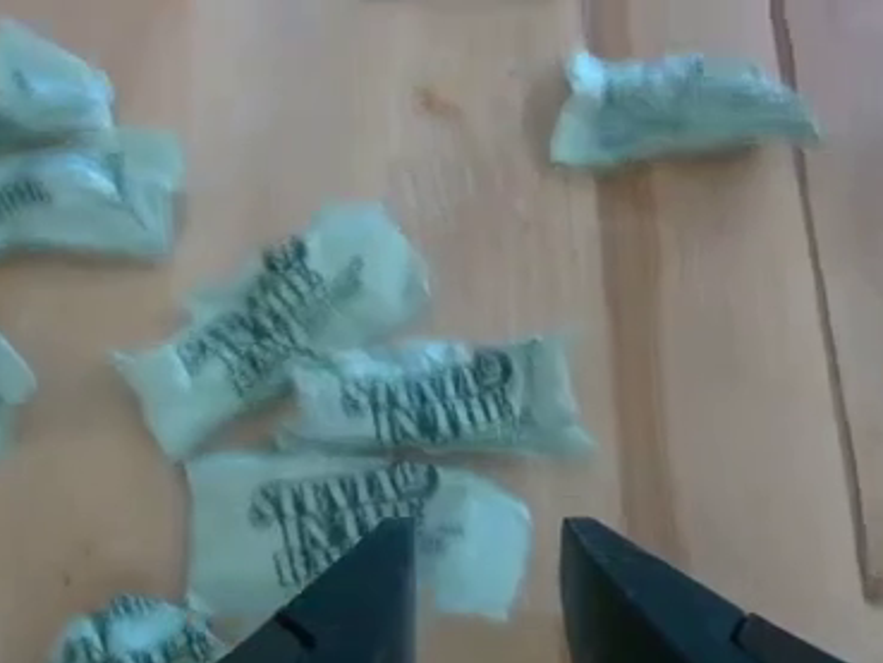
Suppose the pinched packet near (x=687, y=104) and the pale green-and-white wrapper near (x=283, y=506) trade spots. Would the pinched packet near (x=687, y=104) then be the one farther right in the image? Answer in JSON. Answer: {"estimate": "no"}
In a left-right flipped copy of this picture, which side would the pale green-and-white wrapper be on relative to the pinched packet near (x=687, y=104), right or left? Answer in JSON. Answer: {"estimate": "right"}
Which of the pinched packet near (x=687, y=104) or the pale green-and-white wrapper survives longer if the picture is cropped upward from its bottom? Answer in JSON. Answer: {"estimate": "the pinched packet"}
